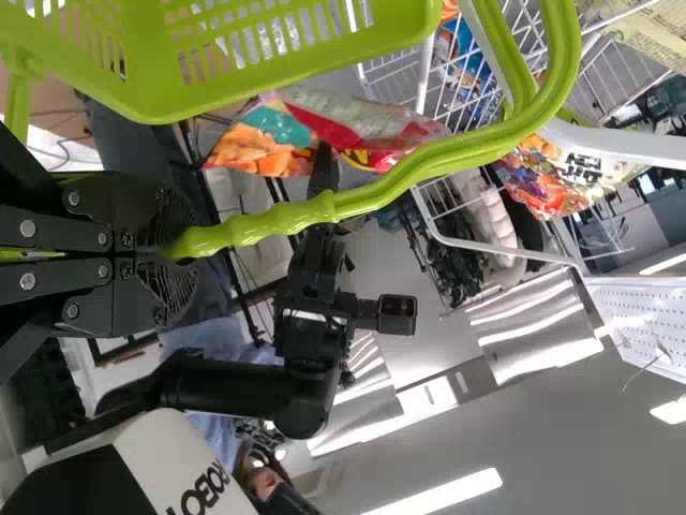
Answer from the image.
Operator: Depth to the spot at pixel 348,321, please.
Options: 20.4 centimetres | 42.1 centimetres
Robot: 42.1 centimetres
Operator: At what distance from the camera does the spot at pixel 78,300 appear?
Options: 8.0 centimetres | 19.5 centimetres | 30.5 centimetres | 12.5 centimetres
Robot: 12.5 centimetres
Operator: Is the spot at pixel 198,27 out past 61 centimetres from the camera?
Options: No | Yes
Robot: No
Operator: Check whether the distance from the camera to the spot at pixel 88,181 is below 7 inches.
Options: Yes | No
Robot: Yes
